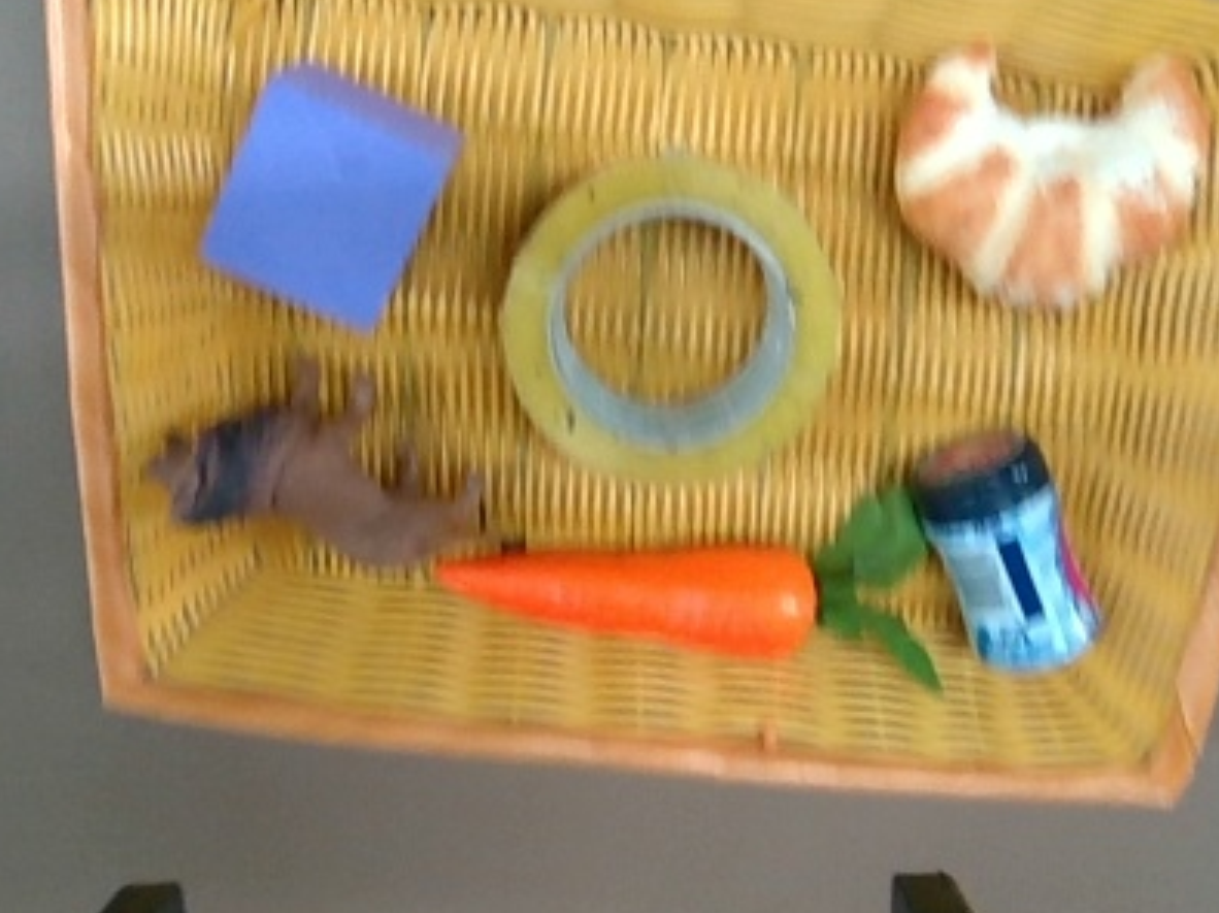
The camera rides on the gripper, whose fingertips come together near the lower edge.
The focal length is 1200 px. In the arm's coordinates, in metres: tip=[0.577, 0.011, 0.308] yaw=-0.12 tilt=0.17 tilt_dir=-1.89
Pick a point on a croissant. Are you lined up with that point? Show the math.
Croissant: at (1038, 205)
Where the gripper would land: (607, 424)
Error right in the image ≈ 0.140 m
Error up in the image ≈ 0.072 m
Image right, in the arm's axes = (cos(yaw), sin(yaw)) = (cos(-0.12), sin(-0.12)) = (0.993, -0.120)
Image up, in the arm's axes = (-sin(yaw), cos(yaw)) = (0.120, 0.993)
Move = error right · image right + error up · image up = 0.140 · (0.993, -0.120) + 0.072 · (0.120, 0.993) = (0.148, 0.055) m
New position = tip + move = (0.577, 0.011) + (0.148, 0.055) = (0.725, 0.066) m
Distance to move = √(0.148² + 0.055²) = 0.158 m
Lined up (within 0.02 m)? 0.158 ≥ 0.02, so no
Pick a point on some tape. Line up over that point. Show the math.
Tape: at (756, 410)
Where the gripper would land: (607, 424)
Error right in the image ≈ 0.051 m
Error up in the image ≈ 0.005 m
Image right, in the arm's axes = (cos(yaw), sin(yaw)) = (cos(-0.12), sin(-0.12)) = (0.993, -0.120)
Image up, in the arm's axes = (-sin(yaw), cos(yaw)) = (0.120, 0.993)
Move = error right · image right + error up · image up = 0.051 · (0.993, -0.120) + 0.005 · (0.120, 0.993) = (0.051, -0.001) m
New position = tip + move = (0.577, 0.011) + (0.051, -0.001) = (0.628, 0.010) m
Distance to move = √(0.051² + (-0.001)²) = 0.051 m
Lined up already (within 0.02 m)? 0.051 ≥ 0.02, so no
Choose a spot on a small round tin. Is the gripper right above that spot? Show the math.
Small round tin: at (982, 493)
Where the gripper would land: (607, 424)
Error right in the image ≈ 0.131 m
Error up in the image ≈ -0.027 m
Image right, in the arm's axes = (cos(yaw), sin(yaw)) = (cos(-0.12), sin(-0.12)) = (0.993, -0.120)
Image up, in the arm's axes = (-sin(yaw), cos(yaw)) = (0.120, 0.993)
Move = error right · image right + error up · image up = 0.131 · (0.993, -0.120) + (-0.027) · (0.120, 0.993) = (0.127, -0.043) m
New position = tip + move = (0.577, 0.011) + (0.127, -0.043) = (0.704, -0.032) m
Distance to move = √(0.127² + (-0.043)²) = 0.134 m
Lined up (within 0.02 m)? 0.134 ≥ 0.02, so no
